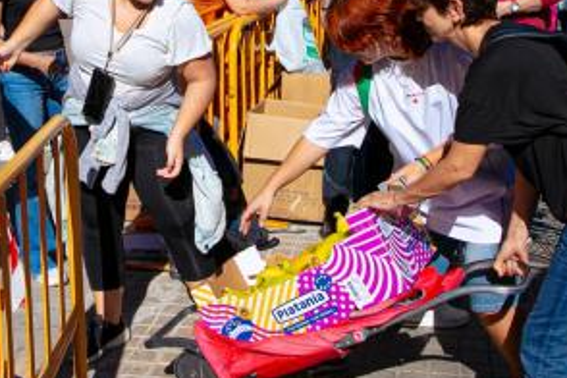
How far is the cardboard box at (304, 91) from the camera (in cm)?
720.3
